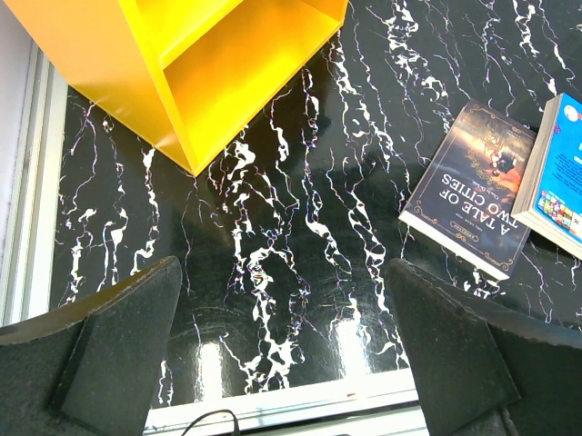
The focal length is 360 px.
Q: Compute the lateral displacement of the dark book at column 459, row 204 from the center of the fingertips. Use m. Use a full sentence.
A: Taken left-right from the claw, the dark book at column 459, row 204 is located 0.207 m right.
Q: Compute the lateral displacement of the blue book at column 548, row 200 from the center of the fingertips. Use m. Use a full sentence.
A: Taken left-right from the claw, the blue book at column 548, row 200 is located 0.303 m right.
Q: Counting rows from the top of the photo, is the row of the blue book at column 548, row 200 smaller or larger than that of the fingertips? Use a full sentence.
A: The row number is smaller for the blue book at column 548, row 200.
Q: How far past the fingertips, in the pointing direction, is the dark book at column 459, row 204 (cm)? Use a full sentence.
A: Moving straight along its axis, the tool tip reaches the level of the dark book at column 459, row 204 after 21.7 cm.
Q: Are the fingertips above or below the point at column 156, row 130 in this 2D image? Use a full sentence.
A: In the 2D image, the fingertips are below the point at column 156, row 130.
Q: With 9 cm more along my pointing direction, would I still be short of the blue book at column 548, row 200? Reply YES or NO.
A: YES
